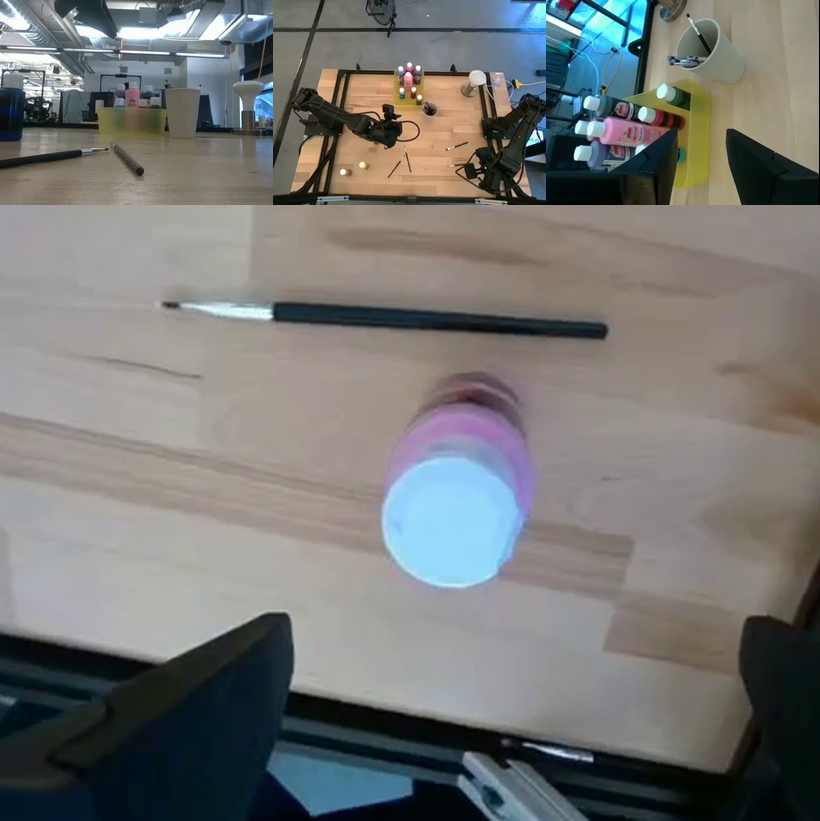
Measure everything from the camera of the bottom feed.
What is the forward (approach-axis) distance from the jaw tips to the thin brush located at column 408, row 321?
Approximately 11.6 centimeters

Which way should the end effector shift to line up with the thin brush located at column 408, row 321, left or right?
Left

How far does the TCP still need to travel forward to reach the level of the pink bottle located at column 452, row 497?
Approximately 1.9 centimeters

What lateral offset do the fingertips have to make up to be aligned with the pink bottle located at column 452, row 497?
1.3 centimeters left

